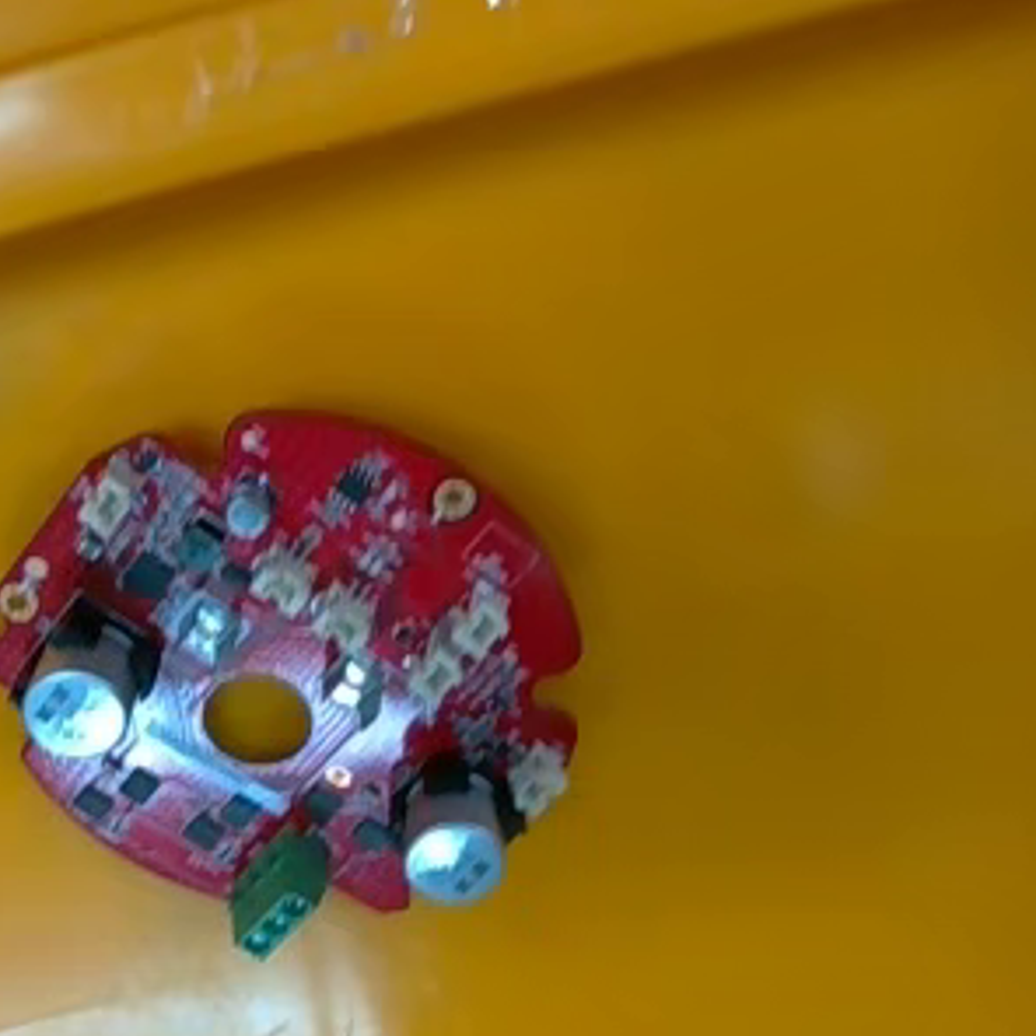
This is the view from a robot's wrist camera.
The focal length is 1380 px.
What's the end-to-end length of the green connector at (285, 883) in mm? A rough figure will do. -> 21 mm.
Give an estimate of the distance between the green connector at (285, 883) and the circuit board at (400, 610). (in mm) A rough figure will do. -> The distance is about 50 mm.
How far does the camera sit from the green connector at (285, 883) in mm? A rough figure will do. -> 223 mm from the camera.
